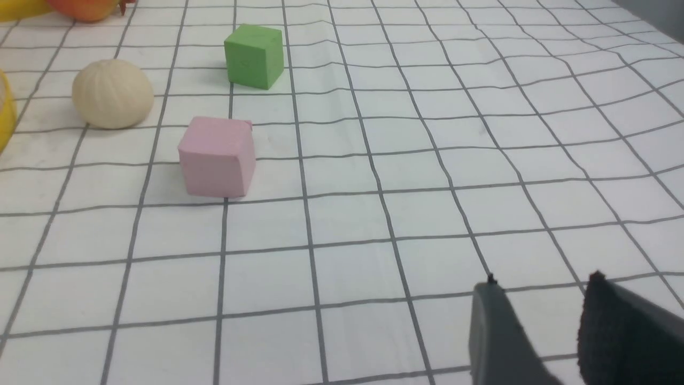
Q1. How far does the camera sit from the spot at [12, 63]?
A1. 16.0 inches

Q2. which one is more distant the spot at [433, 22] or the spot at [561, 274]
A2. The spot at [433, 22]

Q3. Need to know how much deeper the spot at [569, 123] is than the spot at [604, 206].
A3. 2.7 inches

